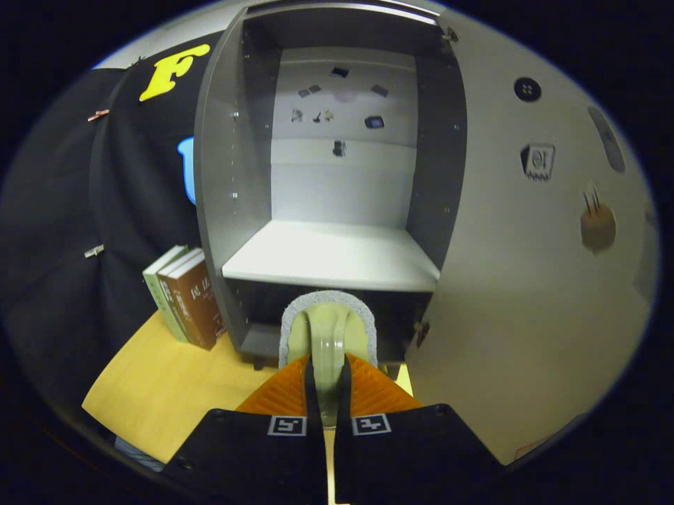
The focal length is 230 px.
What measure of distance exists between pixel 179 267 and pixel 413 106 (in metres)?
0.692

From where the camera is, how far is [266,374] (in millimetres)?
451

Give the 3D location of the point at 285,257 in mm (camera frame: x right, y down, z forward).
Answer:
(-82, 8, 359)

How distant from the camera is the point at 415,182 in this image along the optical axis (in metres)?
0.510

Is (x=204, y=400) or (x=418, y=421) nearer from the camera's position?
(x=418, y=421)

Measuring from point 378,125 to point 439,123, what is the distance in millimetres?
179

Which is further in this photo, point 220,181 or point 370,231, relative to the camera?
point 370,231

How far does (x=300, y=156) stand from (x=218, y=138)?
267 mm

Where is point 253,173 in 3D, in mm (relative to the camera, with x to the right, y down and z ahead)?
(-164, -183, 415)

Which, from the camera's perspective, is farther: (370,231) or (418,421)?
(370,231)

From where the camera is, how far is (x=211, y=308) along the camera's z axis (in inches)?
19.52

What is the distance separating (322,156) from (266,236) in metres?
0.256

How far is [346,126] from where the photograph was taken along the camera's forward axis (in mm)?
468

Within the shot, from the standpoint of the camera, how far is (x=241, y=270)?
1.018 ft

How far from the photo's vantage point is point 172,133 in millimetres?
512

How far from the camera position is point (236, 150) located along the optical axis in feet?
1.065

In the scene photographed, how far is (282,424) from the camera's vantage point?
0.059 metres

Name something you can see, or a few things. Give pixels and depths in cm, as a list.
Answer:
- pale green brush (328, 330): 13.9 cm
- worktop (168, 379): 36.9 cm
